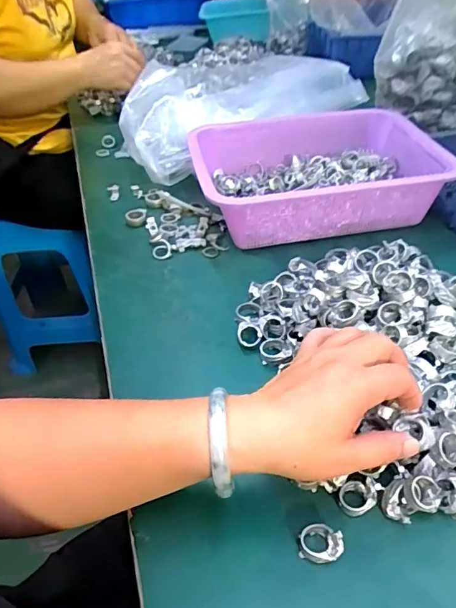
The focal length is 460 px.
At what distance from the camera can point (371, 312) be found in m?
0.417

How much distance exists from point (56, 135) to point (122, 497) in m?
0.960

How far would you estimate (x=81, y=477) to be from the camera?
27.5cm

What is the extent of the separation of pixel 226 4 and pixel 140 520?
1.336 m

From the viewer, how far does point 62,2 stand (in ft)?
3.323

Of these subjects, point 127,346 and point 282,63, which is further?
point 282,63

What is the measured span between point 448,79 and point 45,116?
2.435 ft

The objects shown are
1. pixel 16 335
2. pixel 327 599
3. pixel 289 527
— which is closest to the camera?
pixel 327 599

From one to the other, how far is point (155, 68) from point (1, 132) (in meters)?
0.390

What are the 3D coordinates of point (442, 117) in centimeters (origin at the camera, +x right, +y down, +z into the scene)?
(31.2, -26.7, 67.9)

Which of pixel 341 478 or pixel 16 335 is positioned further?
pixel 16 335

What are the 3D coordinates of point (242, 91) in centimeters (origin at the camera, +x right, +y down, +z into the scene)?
(2.4, -31.4, 72.8)

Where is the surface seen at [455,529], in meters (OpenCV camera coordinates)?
(0.155, 0.155, 0.289)

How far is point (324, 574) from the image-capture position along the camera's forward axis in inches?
10.81

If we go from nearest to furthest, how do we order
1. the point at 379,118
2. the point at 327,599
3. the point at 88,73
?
1. the point at 327,599
2. the point at 379,118
3. the point at 88,73

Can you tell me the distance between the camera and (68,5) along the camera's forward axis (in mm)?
1021

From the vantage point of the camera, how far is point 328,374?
0.269 meters

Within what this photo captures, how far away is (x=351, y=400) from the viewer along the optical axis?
0.844 ft

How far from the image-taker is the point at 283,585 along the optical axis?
27.2 cm

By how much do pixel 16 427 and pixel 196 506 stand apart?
0.435 feet

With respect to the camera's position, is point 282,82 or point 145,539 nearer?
point 145,539

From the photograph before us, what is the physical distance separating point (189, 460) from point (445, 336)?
0.265 m

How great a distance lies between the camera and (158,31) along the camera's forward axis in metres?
1.360
